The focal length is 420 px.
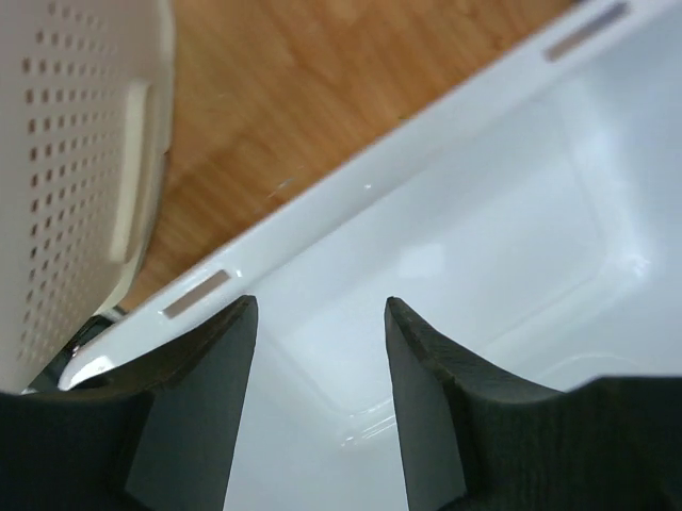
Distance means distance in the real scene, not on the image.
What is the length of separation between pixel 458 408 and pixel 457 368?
20 millimetres

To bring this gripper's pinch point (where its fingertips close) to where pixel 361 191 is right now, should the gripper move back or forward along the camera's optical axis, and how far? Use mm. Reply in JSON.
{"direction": "forward", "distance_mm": 40}

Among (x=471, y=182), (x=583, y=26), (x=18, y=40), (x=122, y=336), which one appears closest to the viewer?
(x=18, y=40)

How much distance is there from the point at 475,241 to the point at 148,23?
0.297 metres

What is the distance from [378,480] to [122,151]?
1.281ft

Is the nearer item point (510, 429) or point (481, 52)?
point (510, 429)

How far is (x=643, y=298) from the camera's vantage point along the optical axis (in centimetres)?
41.3

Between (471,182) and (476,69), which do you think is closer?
(476,69)

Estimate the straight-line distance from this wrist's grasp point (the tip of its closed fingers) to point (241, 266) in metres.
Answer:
0.063

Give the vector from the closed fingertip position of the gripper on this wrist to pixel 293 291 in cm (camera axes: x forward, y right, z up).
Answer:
(21.9, -3.3, -1.5)

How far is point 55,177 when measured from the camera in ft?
0.560

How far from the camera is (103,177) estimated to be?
0.219m

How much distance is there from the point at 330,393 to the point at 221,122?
27.5 centimetres

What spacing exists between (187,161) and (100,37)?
5.01 inches

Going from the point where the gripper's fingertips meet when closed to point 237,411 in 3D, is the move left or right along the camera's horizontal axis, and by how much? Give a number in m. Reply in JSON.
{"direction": "left", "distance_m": 0.024}

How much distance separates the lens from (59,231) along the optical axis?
18.3 cm

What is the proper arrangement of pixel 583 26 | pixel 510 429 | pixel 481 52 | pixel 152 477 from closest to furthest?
pixel 510 429, pixel 152 477, pixel 583 26, pixel 481 52

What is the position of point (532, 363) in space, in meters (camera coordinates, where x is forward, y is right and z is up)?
(0.433, 0.204, -0.117)

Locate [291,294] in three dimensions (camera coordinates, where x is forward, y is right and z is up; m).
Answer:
(0.368, -0.041, -0.037)

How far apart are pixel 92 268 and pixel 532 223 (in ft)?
1.131

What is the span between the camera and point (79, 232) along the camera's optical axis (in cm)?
20.5

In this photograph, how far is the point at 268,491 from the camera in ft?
1.507

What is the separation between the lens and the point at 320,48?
0.295 meters

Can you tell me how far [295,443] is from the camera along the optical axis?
438 mm

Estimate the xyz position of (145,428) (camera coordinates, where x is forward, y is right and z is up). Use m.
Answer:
(0.064, -0.030, -0.028)

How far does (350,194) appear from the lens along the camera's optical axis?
18.9 cm

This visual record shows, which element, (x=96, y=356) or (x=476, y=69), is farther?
(x=476, y=69)
